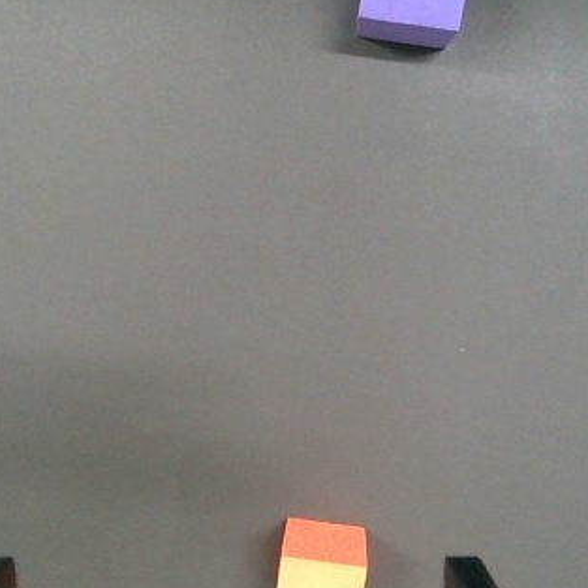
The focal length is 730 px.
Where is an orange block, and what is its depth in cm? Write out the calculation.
Position in the image: (324, 557)
Edge pixels: (278, 577), (364, 587)
Size in pixels = √((364 − 278)² + (587 − 577)²) = 87 px
Physical size ≈ 6.0 cm
Distance from the camera = focal length × physical size ÷ size in pixels = 730 × 6.0 ÷ 87 = 50.3 cm
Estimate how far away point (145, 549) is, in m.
0.579
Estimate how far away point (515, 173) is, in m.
0.498
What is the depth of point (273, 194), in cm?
51.7
